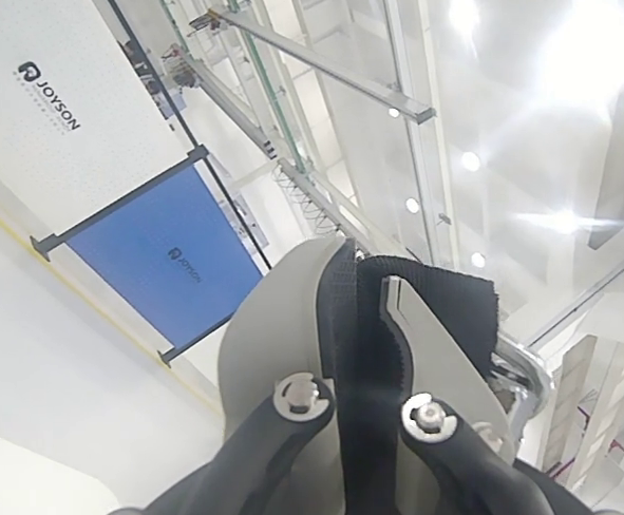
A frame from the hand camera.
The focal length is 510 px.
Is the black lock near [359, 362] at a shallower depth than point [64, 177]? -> Yes.
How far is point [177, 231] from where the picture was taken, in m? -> About 3.486 m from the camera.
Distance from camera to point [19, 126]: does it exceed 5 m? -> No.
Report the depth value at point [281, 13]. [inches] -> Point [281, 13] sits about 266.3 in away.
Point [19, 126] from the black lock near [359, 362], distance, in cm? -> About 322.6 cm.
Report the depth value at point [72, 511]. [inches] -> 22.0 in, roughly.
